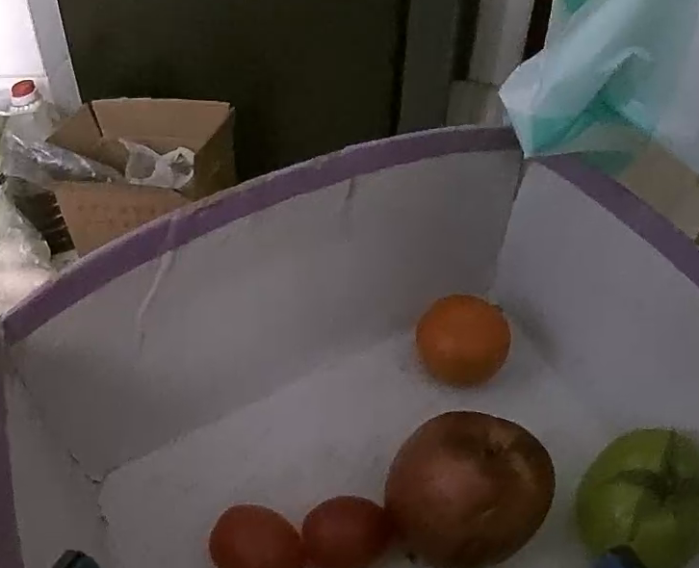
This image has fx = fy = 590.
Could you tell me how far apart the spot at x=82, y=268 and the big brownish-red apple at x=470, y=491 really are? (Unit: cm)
Close to 15.9cm.
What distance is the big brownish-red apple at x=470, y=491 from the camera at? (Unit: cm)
The camera is 20.0cm from the big brownish-red apple at x=470, y=491.
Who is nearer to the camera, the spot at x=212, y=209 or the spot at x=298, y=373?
The spot at x=212, y=209.
